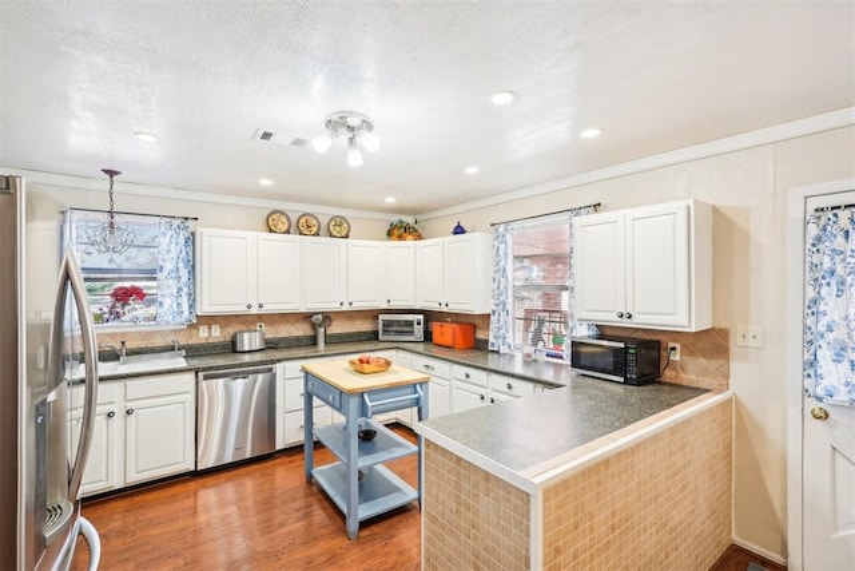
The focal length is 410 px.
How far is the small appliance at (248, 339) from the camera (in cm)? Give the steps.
Endpoints: (231, 341), (265, 341)
Real size ≈ 32.5 cm
Apparent size = 265 − 231 = 34 px
Distance = focal length × real size / apparent size = 410 × 32.5 / 34 = 391.9 cm
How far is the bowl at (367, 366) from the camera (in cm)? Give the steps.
Endpoints: (348, 364), (391, 364)
Real size ≈ 30.9 cm
Apparent size = 391 − 348 = 43 px
Distance = focal length × real size / apparent size = 410 × 30.9 / 43 = 294.6 cm
